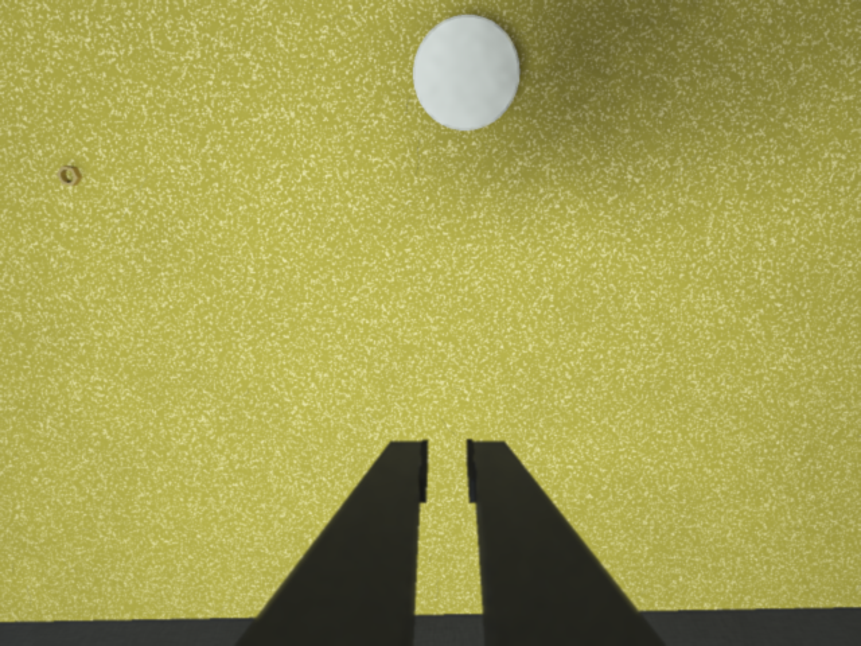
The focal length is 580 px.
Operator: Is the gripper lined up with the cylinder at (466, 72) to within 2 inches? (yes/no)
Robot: no
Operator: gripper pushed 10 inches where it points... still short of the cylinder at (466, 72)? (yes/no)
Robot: no
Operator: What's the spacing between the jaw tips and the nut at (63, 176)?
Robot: about 11.7 inches
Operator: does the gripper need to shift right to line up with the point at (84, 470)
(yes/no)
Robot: no
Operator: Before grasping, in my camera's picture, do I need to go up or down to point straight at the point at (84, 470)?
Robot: down
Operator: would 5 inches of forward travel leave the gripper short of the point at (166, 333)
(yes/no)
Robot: yes
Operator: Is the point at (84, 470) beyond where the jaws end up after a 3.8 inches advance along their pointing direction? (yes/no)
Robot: yes
